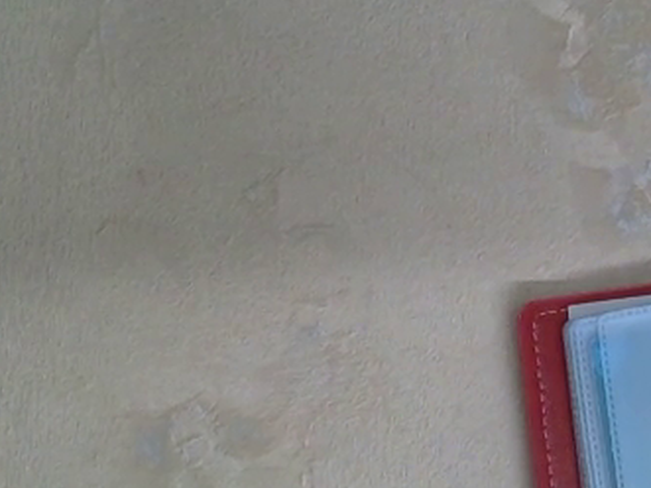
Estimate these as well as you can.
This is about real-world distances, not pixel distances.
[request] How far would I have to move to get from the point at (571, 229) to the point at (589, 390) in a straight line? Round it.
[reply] approximately 4 cm
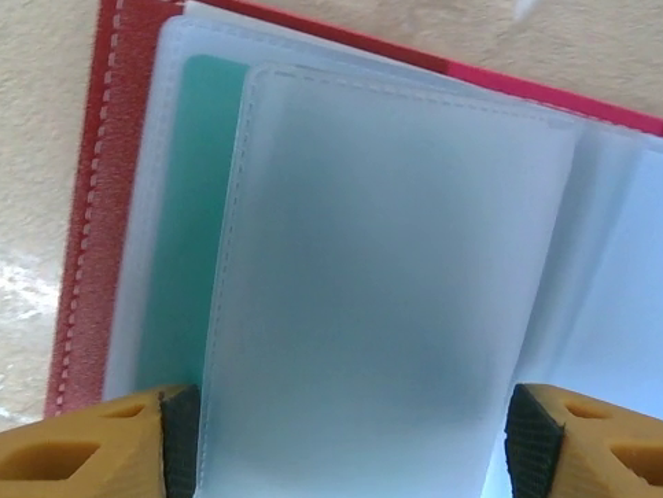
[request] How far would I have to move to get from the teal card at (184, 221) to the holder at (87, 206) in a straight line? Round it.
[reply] approximately 2 cm
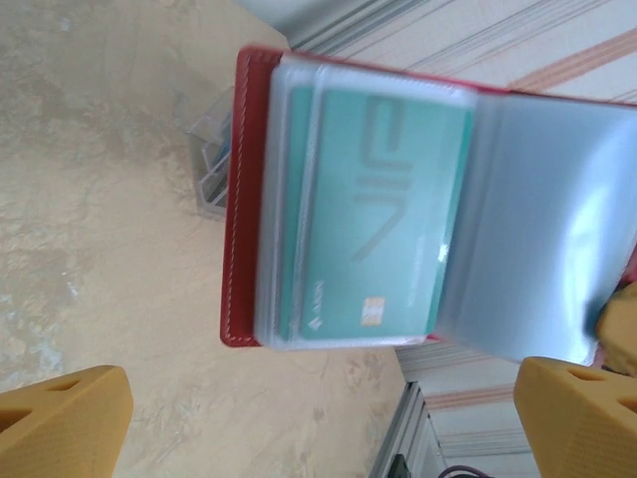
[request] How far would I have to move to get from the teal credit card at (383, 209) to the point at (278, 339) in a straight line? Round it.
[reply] approximately 6 cm
